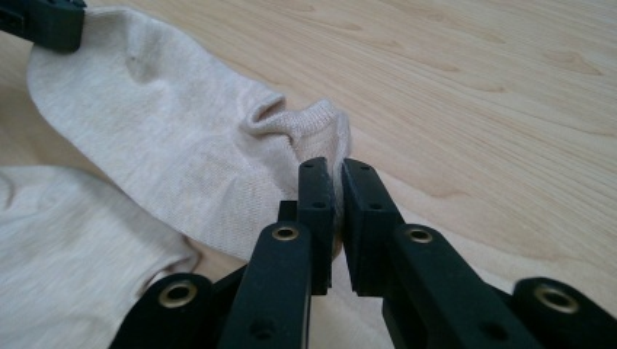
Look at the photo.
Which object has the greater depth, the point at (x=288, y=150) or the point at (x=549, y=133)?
the point at (x=549, y=133)
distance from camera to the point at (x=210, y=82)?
about 0.133 m
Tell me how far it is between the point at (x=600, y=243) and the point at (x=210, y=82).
about 0.190 m
